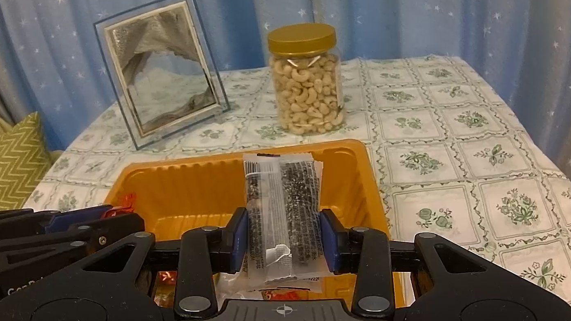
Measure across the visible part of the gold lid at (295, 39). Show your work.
Physical span ≈ 8.8 cm
Edges: (267, 41), (335, 37)
Span in pixels = √((335 - 267)² + (41 - 37)²) = 68 px
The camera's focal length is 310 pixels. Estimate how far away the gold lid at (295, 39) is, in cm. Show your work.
Distance = focal length · physical span / span in pixels = 310 · 8.8 / 68 = 40.1 cm
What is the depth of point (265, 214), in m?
0.14
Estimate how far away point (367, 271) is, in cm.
7.0
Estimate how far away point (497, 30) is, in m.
0.60
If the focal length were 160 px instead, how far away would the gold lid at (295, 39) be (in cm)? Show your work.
Distance = focal length · physical span / span in pixels = 160 · 8.8 / 68 = 20.7 cm
